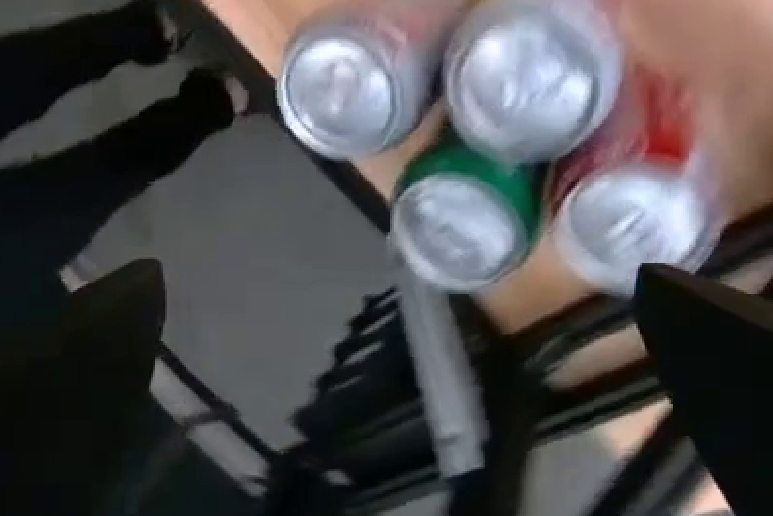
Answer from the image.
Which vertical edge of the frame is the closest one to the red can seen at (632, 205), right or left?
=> right
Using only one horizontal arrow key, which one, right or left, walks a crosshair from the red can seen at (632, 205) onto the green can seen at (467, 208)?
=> left
